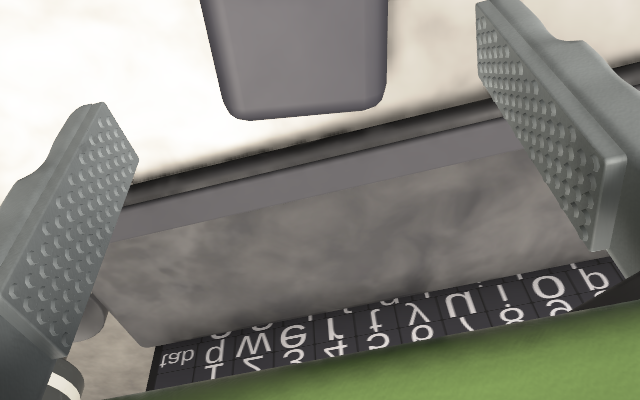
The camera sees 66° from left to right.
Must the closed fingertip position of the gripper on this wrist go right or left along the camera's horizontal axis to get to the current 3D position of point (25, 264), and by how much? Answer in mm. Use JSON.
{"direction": "left", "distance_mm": 50}

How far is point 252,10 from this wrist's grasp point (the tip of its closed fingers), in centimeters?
10.3

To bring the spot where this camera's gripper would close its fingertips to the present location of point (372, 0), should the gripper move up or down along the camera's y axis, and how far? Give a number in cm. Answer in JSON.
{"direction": "up", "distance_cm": 6.0}

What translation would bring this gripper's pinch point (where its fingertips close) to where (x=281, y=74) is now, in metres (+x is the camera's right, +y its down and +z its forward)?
(-0.011, -0.031, 0.105)

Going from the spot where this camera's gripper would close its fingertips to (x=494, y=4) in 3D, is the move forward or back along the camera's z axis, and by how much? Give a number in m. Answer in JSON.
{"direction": "back", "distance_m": 0.018}

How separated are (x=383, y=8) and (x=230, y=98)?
3.47 inches

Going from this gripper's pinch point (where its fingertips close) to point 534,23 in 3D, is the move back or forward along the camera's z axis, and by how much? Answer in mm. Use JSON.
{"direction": "back", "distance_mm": 29}

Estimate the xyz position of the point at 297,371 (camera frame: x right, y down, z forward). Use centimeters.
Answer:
(-0.2, 1.7, 5.0)

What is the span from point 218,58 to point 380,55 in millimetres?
80

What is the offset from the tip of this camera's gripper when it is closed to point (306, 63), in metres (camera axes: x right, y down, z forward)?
(0.001, -0.035, 0.102)

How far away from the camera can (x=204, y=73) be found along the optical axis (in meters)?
0.275

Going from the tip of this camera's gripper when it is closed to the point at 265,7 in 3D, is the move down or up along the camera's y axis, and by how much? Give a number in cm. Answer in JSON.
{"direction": "up", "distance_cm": 5.6}

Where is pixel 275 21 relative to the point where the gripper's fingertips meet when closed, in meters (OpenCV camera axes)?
(-0.013, -0.051, 0.088)

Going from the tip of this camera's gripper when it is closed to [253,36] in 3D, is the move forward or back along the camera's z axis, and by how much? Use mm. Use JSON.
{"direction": "forward", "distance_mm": 92}

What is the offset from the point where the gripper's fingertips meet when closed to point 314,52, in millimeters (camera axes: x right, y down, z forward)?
(5, -40, 99)

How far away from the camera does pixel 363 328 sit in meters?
0.384

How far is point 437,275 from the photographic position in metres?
0.373

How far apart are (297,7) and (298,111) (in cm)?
5.5

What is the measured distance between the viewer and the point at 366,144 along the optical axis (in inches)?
11.51

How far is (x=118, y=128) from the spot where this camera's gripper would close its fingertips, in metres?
0.053
